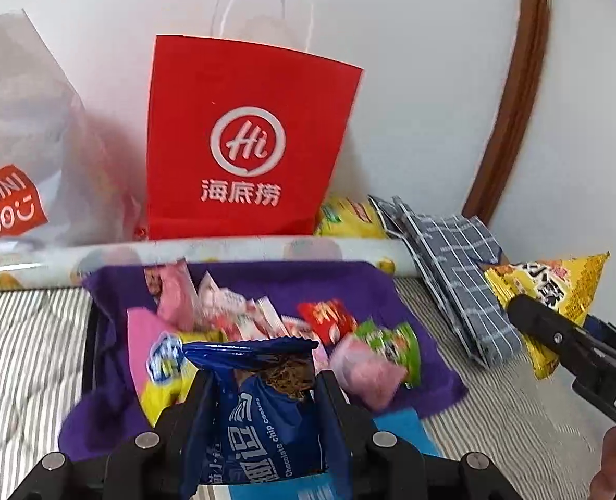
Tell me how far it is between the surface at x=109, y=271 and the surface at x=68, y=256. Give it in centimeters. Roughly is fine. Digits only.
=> 6
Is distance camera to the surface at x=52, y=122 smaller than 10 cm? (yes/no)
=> No.
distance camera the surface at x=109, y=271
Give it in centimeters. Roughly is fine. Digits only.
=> 28
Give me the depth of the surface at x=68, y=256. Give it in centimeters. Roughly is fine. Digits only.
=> 27
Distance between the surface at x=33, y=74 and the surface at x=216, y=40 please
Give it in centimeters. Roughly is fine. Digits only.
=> 18
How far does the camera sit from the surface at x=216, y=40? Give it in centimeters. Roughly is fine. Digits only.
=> 27
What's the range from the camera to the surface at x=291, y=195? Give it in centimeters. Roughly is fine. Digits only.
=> 40
